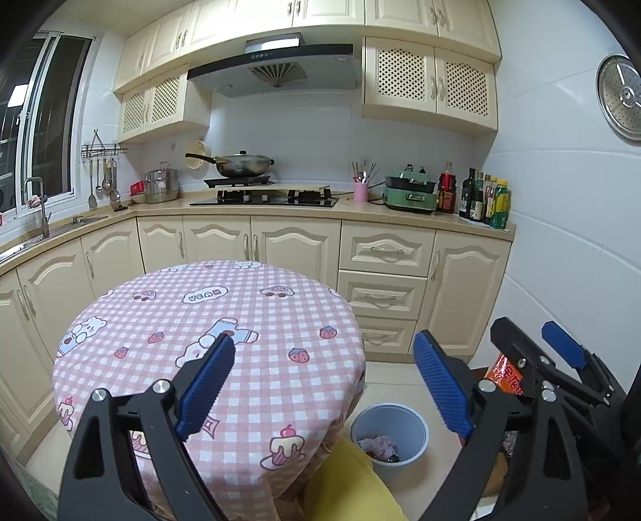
What's the distance to the spot at pixel [238, 463] from the camera position (centimetres)?
Roughly 16.1 cm.

Which one is more in the foreground, the spot at pixel [315, 416] or the spot at pixel [160, 140]?
The spot at pixel [315, 416].

For this image, determine the depth of the spot at pixel [386, 114]. (Unit: centimetres)
Roughly 117.2 cm.

How far off is the spot at pixel [233, 104] from whoever took this picture (centimetres)?
Roughly 137.7 cm.

I'd like the distance from the camera to the spot at pixel [313, 68]. (Unit: centimetres)
Roughly 98.6 cm.

The spot at pixel [238, 463] to the spot at pixel [385, 85], how far (centimetres)?
Roughly 142.1 cm.

How far from the camera would you say the spot at pixel [385, 85] is (centimetres)?
Roughly 96.6 cm.

